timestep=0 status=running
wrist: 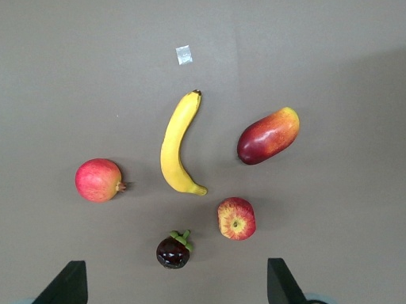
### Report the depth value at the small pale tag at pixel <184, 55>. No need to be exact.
536 millimetres

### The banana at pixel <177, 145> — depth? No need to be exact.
531 millimetres

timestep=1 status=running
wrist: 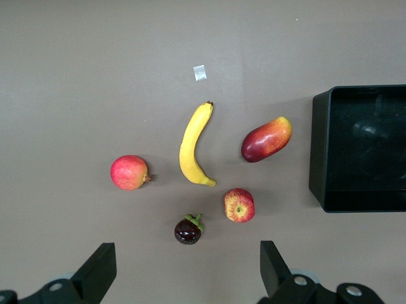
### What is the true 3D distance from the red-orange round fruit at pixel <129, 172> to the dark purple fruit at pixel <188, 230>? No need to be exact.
181 millimetres

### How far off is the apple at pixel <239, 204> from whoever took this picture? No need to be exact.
520 millimetres

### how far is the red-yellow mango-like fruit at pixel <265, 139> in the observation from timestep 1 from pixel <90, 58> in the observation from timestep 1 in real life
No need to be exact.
418 millimetres

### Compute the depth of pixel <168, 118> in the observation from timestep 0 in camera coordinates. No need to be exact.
556 millimetres

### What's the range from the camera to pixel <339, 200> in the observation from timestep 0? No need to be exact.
572 millimetres

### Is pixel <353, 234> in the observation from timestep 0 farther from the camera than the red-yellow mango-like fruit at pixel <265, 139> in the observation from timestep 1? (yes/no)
Yes

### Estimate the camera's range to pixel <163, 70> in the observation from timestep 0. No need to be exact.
542 millimetres

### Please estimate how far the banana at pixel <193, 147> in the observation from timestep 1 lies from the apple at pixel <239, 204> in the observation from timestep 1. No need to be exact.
157 millimetres

